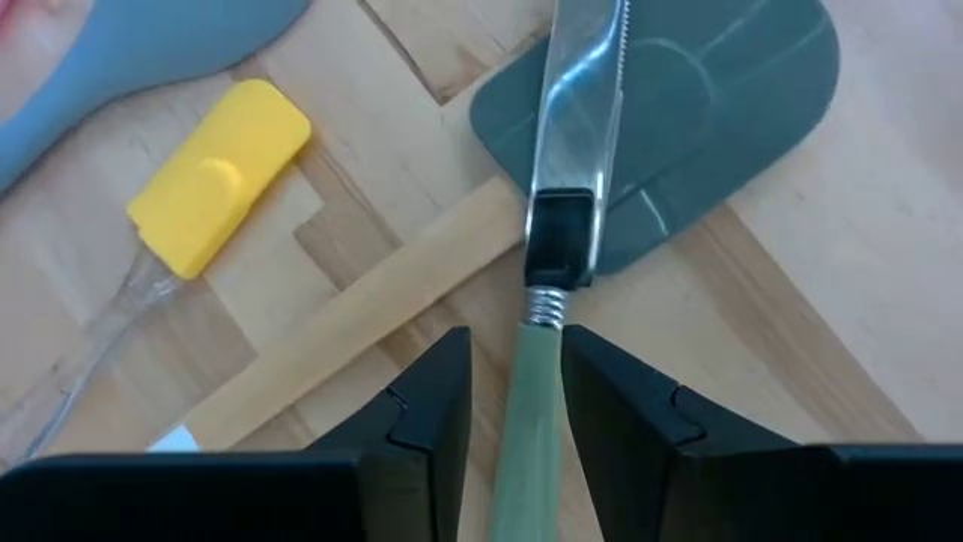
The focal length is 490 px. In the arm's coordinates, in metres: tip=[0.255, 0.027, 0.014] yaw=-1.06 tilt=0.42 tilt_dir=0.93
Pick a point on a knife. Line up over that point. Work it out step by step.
Knife: at (560, 226)
Going straight down, the gripper lands at: (530, 345)
Offset right in the image ≈ 0.007 m
Offset up in the image ≈ 0.029 m
Image right, in the arm's axes = (cos(yaw), sin(yaw)) = (cos(-1.06), sin(-1.06)) = (0.489, -0.872)
Image up, in the arm's axes = (-sin(yaw), cos(yaw)) = (0.872, 0.489)
Move = offset right * image right + offset up * image up = 0.007 * (0.489, -0.872) + 0.029 * (0.872, 0.489) = (0.029, 0.008) m
New position = tip + move = (0.255, 0.027) + (0.029, 0.008) = (0.284, 0.035) m
Distance to move = sqrt(0.029^2 + 0.008^2) = 0.030 m
Already lined up (within 0.02 m)? 0.030 >= 0.02, so no
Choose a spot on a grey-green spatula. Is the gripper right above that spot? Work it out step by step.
Grey-green spatula: at (707, 104)
Going straight down, the gripper lands at: (530, 345)
Offset right in the image ≈ 0.044 m
Offset up in the image ≈ 0.059 m
Image right, in the arm's axes = (cos(yaw), sin(yaw)) = (cos(-1.06), sin(-1.06)) = (0.489, -0.872)
Image up, in the arm's axes = (-sin(yaw), cos(yaw)) = (0.872, 0.489)
Move = offset right * image right + offset up * image up = 0.044 * (0.489, -0.872) + 0.059 * (0.872, 0.489) = (0.073, -0.010) m
New position = tip + move = (0.255, 0.027) + (0.073, -0.010) = (0.328, 0.017) m
Distance to move = sqrt(0.073^2 + (-0.010)^2) = 0.074 m
Lined up (within 0.02 m)? 0.074 >= 0.02, so no
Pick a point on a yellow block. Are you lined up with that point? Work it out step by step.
Yellow block: at (223, 172)
Going straight down, the gripper lands at: (530, 345)
Offset right in the image ≈ -0.087 m
Offset up in the image ≈ 0.047 m
Image right, in the arm's axes = (cos(yaw), sin(yaw)) = (cos(-1.06), sin(-1.06)) = (0.489, -0.872)
Image up, in the arm's axes = (-sin(yaw), cos(yaw)) = (0.872, 0.489)
Move = offset right * image right + offset up * image up = -0.087 * (0.489, -0.872) + 0.047 * (0.872, 0.489) = (-0.002, 0.099) m
New position = tip + move = (0.255, 0.027) + (-0.002, 0.099) = (0.253, 0.126) m
Distance to move = sqrt((-0.002)^2 + 0.099^2) = 0.099 m
Lined up (within 0.02 m)? 0.099 >= 0.02, so no
